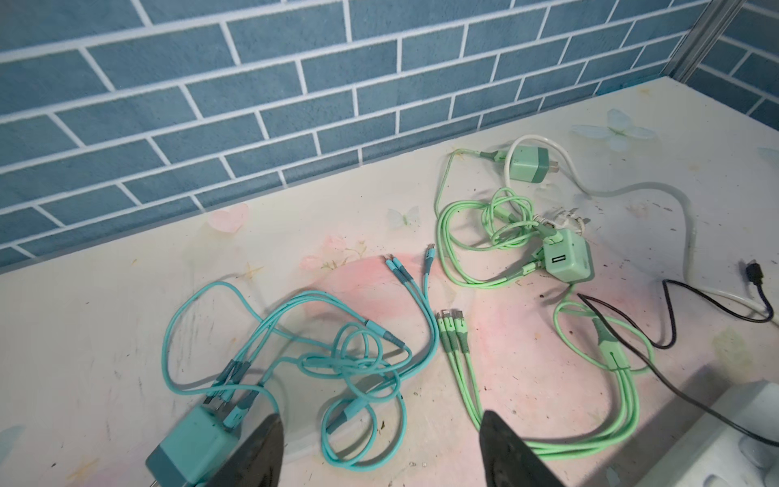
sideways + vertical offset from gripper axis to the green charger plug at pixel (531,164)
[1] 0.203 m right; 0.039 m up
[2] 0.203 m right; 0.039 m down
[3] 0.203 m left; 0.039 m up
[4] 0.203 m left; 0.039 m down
1

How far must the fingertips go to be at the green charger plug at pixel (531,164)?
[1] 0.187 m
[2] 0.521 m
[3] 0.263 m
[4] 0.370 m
4

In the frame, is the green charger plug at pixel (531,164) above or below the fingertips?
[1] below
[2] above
2

